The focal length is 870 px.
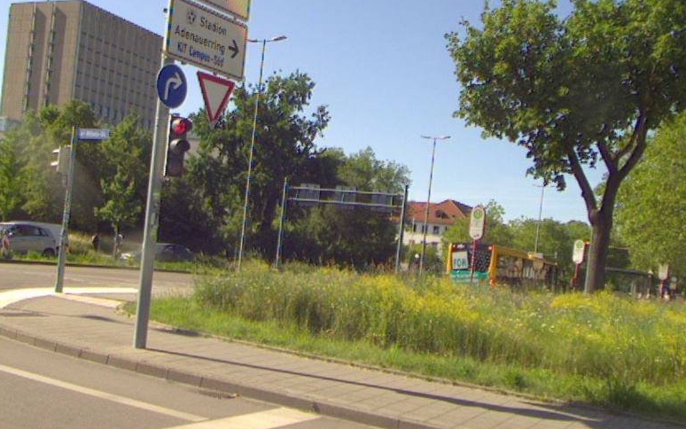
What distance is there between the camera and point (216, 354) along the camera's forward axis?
1222cm

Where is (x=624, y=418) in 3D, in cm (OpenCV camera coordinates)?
(339, 242, 1104)

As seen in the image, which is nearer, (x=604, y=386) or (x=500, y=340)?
(x=604, y=386)

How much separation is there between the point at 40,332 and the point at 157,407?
15.2 feet

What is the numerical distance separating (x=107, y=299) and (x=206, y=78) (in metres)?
7.76

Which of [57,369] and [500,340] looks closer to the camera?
[57,369]

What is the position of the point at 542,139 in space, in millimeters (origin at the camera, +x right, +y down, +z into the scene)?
(5631, -2033, 26125)

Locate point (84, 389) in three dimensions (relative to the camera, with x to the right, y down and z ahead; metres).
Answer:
(-2.73, 1.77, 8.91)

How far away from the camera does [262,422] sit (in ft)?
28.3

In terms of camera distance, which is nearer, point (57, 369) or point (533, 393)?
point (57, 369)

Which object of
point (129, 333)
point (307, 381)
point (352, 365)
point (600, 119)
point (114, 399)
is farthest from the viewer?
point (600, 119)

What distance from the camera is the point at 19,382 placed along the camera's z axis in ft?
29.0

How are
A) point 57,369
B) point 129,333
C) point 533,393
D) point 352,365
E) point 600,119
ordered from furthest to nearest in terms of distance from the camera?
point 600,119 > point 129,333 > point 352,365 > point 533,393 > point 57,369

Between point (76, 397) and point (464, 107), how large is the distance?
20.4 metres

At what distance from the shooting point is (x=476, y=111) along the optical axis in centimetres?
2718

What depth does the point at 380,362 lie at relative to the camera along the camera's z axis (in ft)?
42.1

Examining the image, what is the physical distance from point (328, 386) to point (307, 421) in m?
1.76

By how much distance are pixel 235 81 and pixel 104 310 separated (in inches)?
232

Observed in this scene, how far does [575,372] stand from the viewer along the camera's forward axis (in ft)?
42.8

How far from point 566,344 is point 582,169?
15.4 meters

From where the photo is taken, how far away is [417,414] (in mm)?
9708

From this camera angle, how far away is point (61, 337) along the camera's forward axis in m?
12.2

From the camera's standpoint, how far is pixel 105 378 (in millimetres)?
9939
